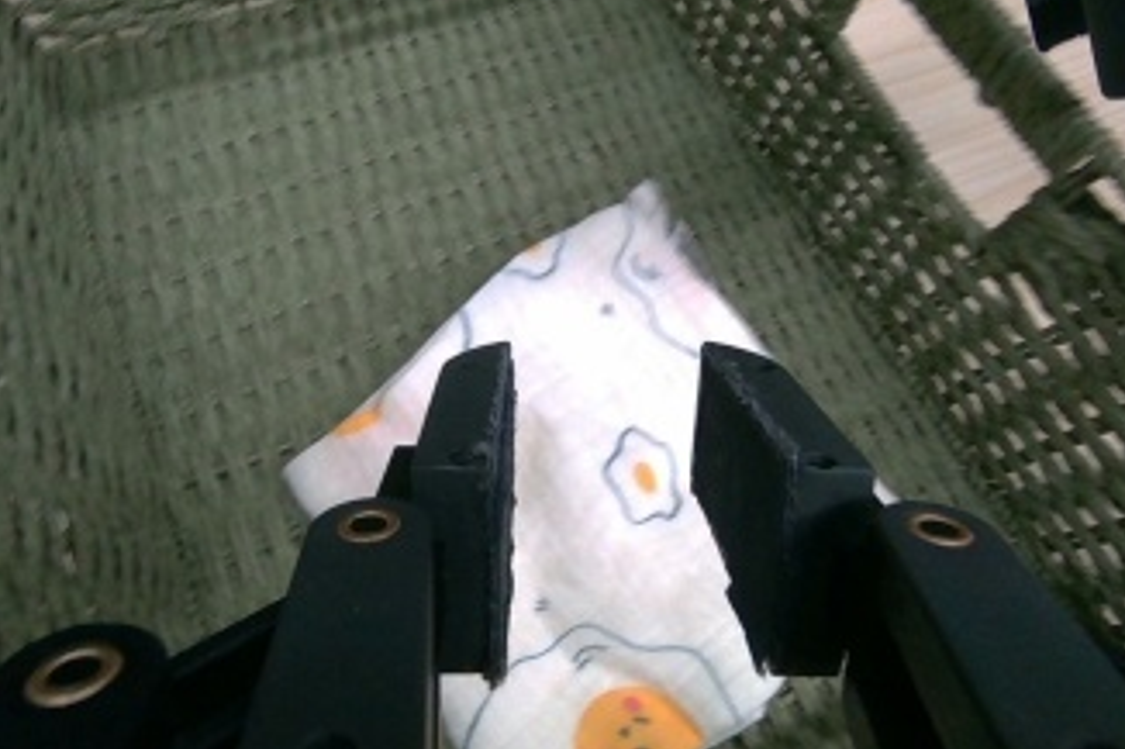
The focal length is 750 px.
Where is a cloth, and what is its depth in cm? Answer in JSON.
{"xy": [629, 688], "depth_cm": 21.1}
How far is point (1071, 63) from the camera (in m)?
0.35
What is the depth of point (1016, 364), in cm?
22.5
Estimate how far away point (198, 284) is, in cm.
26.9
